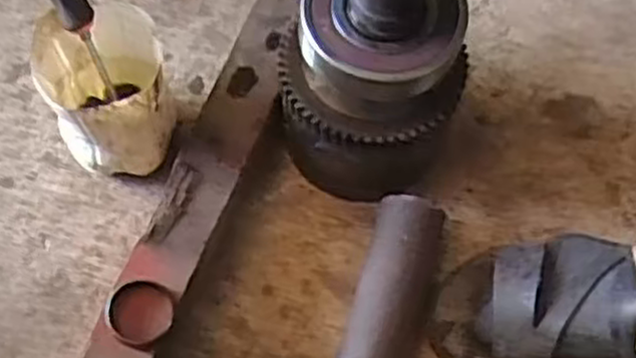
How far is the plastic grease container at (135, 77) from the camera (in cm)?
60.7
